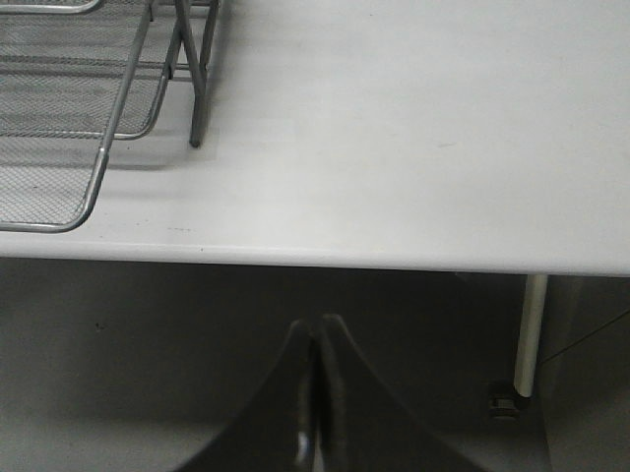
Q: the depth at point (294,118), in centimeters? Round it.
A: 50 centimeters
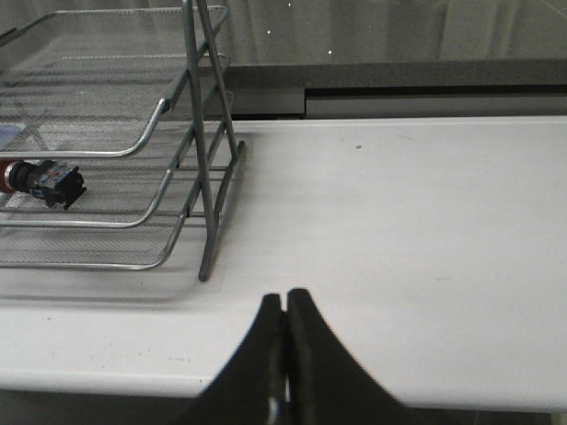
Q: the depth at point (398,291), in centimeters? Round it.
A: 45 centimeters
